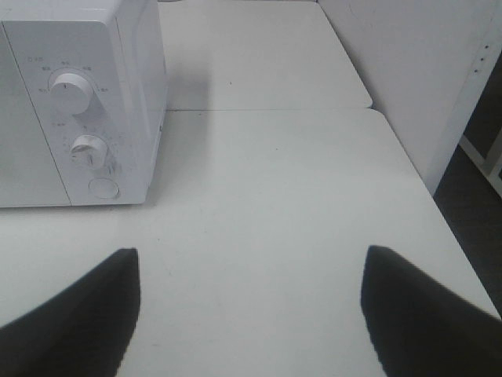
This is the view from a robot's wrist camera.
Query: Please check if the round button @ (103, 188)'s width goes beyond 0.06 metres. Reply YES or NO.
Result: NO
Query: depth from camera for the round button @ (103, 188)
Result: about 0.488 metres
